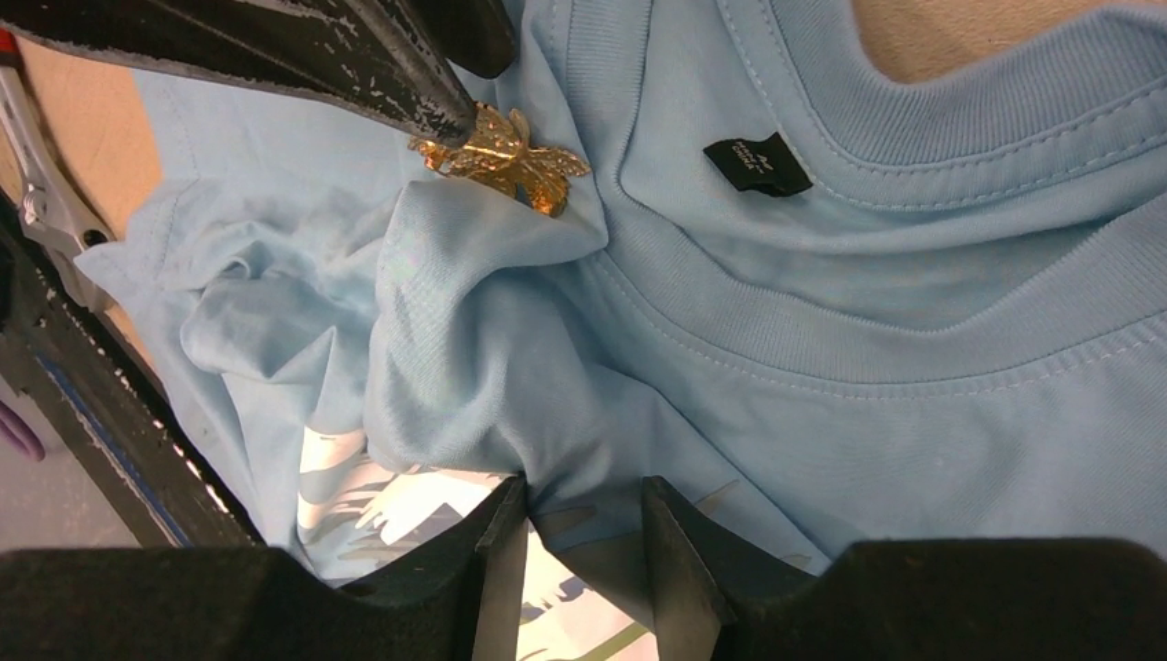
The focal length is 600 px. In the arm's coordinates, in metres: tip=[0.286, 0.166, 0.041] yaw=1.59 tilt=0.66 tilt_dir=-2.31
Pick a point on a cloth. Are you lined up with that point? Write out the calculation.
Cloth: at (860, 351)
Spot straight below the gripper: (584, 485)
Error right in the image: about 0.056 m
Error up in the image: about 0.035 m
Image right, in the arm's axes = (cos(yaw), sin(yaw)) = (cos(1.59), sin(1.59)) = (-0.019, 1.000)
Image up, in the arm's axes = (-sin(yaw), cos(yaw)) = (-1.000, -0.019)
Move = error right * image right + error up * image up = 0.056 * (-0.019, 1.000) + 0.035 * (-1.000, -0.019) = (-0.036, 0.055) m
New position = tip + move = (0.286, 0.166) + (-0.036, 0.055) = (0.250, 0.221) m
Length of the move = sqrt((-0.036)^2 + 0.055^2) = 0.066 m
Lined up (within 0.02 m)? 0.066 >= 0.02, so no
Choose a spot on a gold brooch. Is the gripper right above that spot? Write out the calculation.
Gold brooch: at (496, 161)
Spot straight below the gripper: (584, 485)
Error right in the image: about -0.029 m
Error up in the image: about 0.076 m
Image right, in the arm's axes = (cos(yaw), sin(yaw)) = (cos(1.59), sin(1.59)) = (-0.019, 1.000)
Image up, in the arm's axes = (-sin(yaw), cos(yaw)) = (-1.000, -0.019)
Move = error right * image right + error up * image up = -0.029 * (-0.019, 1.000) + 0.076 * (-1.000, -0.019) = (-0.075, -0.030) m
New position = tip + move = (0.286, 0.166) + (-0.075, -0.030) = (0.211, 0.136) m
Length of the move = sqrt((-0.075)^2 + (-0.030)^2) = 0.081 m
Lined up (within 0.02 m)? 0.081 >= 0.02, so no
